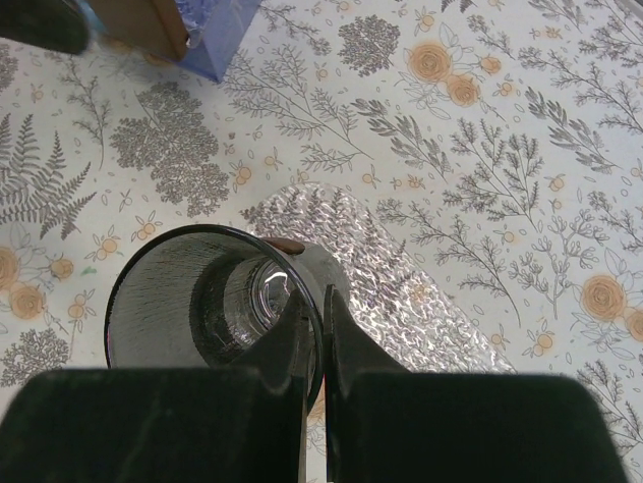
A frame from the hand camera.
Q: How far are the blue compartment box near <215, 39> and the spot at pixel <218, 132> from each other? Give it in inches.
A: 3.0 inches
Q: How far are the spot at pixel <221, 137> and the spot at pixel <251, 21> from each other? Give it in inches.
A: 4.6 inches
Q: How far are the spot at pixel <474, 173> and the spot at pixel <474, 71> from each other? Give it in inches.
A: 3.9 inches
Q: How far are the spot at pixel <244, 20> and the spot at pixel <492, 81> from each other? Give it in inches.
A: 9.2 inches
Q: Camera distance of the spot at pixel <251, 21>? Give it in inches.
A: 14.8 inches
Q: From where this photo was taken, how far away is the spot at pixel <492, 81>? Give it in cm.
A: 37.2 centimetres
